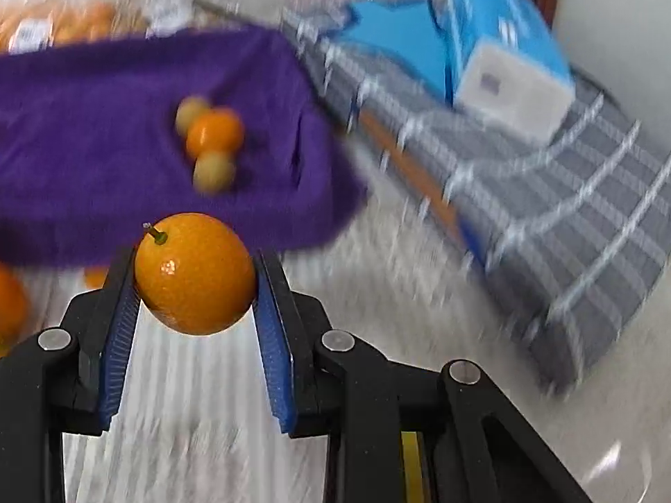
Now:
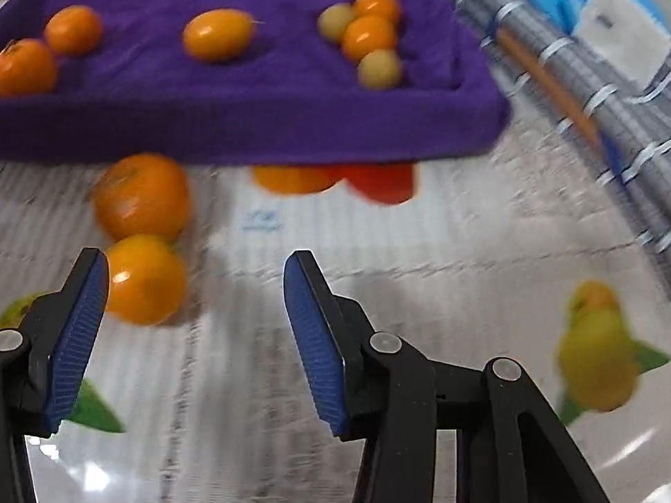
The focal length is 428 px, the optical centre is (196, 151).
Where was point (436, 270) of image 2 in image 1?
[242, 371]
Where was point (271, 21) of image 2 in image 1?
[136, 116]
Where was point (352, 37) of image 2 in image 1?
[194, 138]
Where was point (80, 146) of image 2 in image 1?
out of view
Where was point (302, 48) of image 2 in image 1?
[154, 147]
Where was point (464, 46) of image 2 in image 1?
[305, 139]
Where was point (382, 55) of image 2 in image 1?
[213, 158]
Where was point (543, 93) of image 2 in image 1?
[404, 175]
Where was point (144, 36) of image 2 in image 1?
[24, 135]
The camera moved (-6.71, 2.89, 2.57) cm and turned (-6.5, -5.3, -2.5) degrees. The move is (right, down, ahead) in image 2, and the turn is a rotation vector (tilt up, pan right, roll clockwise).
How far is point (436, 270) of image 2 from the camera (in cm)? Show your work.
In image 1: (242, 371)
Lens distortion: too large to triangulate
Depth by eye ≈ 15.3 cm
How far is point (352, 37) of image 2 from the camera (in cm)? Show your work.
In image 1: (194, 138)
Lens distortion: too large to triangulate
Depth by eye ≈ 23.5 cm
